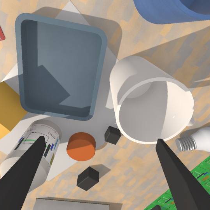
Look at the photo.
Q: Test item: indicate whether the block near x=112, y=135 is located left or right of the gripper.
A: right
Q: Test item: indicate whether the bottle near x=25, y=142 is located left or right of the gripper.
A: left
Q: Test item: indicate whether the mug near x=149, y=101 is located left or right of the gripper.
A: right
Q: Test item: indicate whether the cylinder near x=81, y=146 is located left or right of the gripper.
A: left
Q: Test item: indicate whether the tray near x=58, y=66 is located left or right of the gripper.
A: left
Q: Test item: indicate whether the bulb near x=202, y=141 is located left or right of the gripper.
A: right
